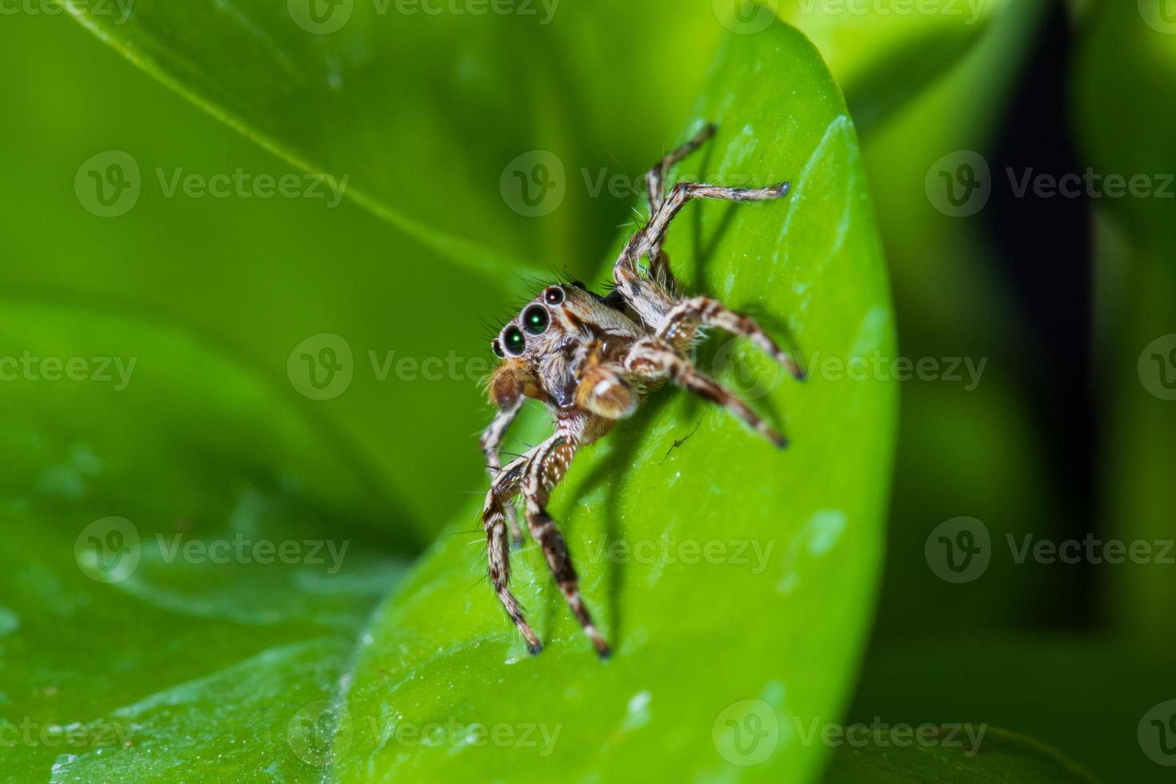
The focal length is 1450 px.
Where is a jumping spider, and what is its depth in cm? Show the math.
Pixel: (598, 380)
Edge pixels: (495, 591), (712, 126)
Size in the image = √((712 - 495)² + (591 - 126)²) = 513 px
Real size ≈ 1.6 cm
Depth = focal length · real size / size in the image = 1450 · 1.6 / 513 = 4.5 cm
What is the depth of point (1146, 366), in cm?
5.5
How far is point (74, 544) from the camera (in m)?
0.052
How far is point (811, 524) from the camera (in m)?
0.032
